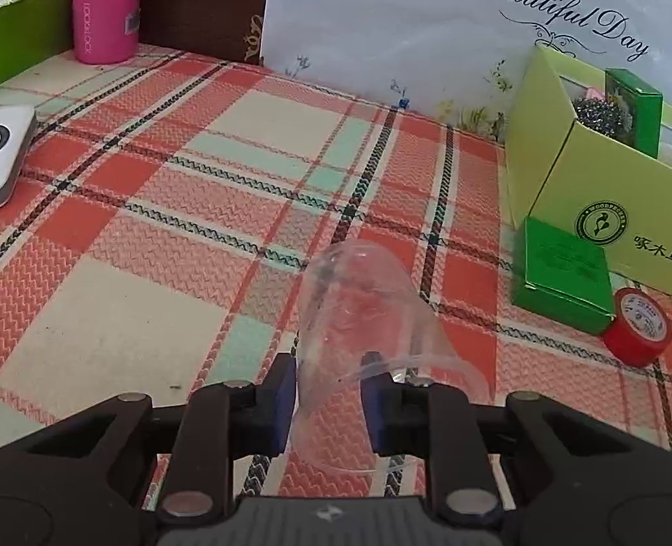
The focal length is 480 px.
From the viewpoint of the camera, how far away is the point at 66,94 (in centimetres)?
30.4

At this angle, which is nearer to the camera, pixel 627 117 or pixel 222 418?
pixel 222 418

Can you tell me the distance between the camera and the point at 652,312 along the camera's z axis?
24.3 cm

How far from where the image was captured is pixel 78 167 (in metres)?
0.249

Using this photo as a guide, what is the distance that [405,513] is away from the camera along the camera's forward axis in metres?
0.061

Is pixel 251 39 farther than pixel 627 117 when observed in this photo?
Yes

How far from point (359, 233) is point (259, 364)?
0.101 metres

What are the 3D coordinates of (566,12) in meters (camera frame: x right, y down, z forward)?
(0.188, -0.207, 0.315)

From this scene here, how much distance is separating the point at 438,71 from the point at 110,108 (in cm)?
26.6

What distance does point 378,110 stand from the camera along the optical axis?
0.380m

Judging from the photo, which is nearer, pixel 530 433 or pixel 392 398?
pixel 530 433

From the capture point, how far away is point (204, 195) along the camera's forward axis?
0.256 meters

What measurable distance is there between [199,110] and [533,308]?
10.06 inches

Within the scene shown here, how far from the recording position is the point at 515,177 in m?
0.324

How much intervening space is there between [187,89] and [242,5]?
4.15 inches

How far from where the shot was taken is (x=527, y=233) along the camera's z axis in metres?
0.264

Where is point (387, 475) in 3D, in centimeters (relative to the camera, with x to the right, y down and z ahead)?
(1.9, 7.4, 16.3)

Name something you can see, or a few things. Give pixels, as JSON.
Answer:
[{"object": "clear plastic cup", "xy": [368, 320]}]
